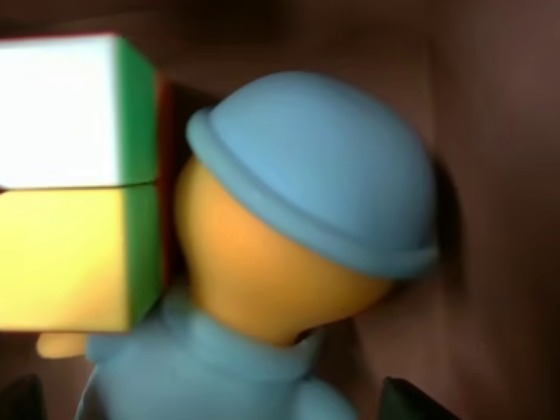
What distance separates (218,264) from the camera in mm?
96

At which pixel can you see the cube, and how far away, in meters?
[3,179], 0.079 meters

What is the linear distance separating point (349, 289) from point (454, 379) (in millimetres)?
59

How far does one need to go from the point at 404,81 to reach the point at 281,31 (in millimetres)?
33

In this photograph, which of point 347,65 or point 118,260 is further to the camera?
point 347,65

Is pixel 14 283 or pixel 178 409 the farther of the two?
pixel 178 409

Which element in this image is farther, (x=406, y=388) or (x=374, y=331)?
(x=374, y=331)

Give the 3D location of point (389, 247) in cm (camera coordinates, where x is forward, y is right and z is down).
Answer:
(9.6, 2.0, 0.7)

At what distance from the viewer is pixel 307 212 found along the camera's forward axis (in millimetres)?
91

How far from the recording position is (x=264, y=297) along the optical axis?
0.316ft

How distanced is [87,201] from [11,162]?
1.4 cm

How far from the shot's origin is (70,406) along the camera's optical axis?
0.439 feet

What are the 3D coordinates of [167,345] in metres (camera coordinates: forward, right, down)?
(0.101, -0.023, 0.028)

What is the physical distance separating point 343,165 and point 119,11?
0.245ft

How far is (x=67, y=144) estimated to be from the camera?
7.9cm

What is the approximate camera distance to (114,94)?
7.9 centimetres

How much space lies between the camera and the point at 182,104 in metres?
0.13

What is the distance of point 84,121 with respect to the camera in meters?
0.08
